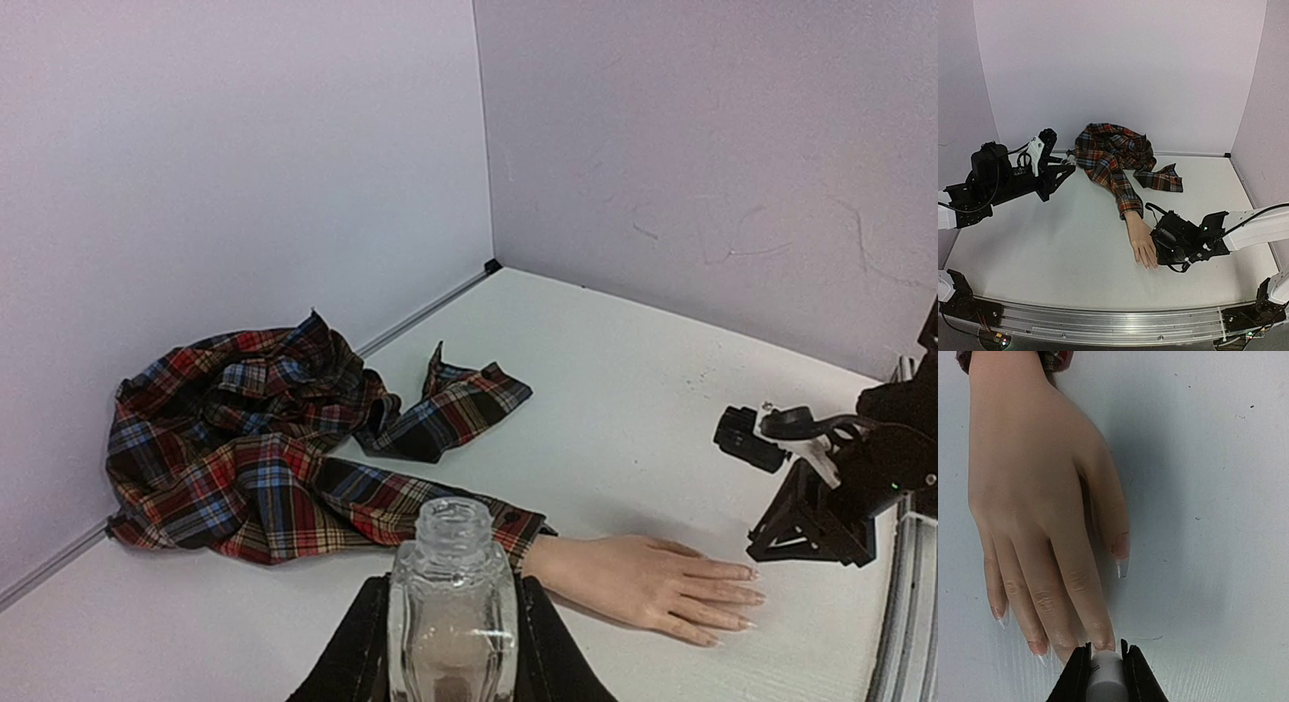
(1) So which is further, pixel 560,286 or the bottle located at 452,577?
Solution: pixel 560,286
(2) I'd like the distance from the camera to pixel 487,330.
Solution: 74.2cm
(3) Which lies at the greater depth: pixel 604,94 or pixel 76,327?
Solution: pixel 604,94
(4) distance from camera to pixel 472,360?
Solution: 68.2cm
(5) distance from camera to pixel 424,459?
Solution: 52.6cm
(6) Find the depth of pixel 561,480.
Solution: 48.8cm
